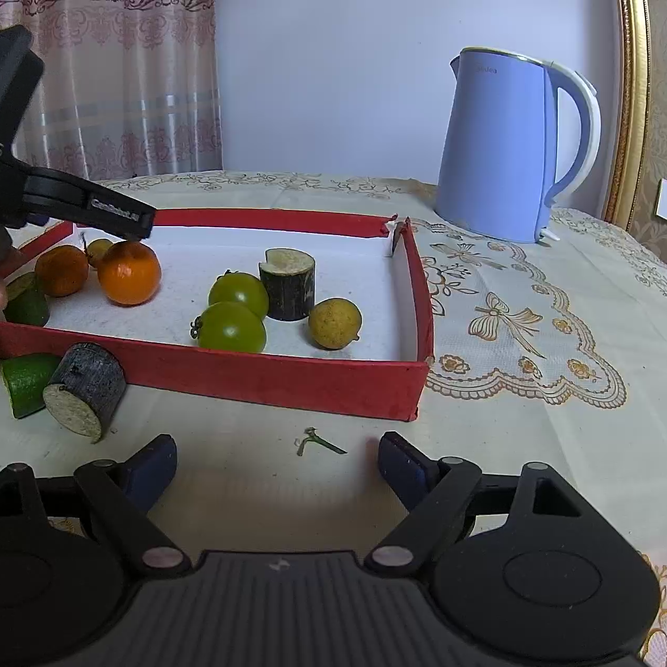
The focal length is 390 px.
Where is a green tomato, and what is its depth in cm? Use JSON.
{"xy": [230, 327], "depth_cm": 19.0}
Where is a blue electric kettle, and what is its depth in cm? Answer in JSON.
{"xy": [498, 187], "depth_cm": 37.2}
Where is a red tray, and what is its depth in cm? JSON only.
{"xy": [338, 386], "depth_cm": 17.0}
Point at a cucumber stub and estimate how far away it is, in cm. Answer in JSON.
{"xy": [26, 374], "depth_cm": 17.0}
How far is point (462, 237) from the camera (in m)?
0.39
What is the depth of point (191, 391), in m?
0.19
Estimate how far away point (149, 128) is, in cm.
109.4
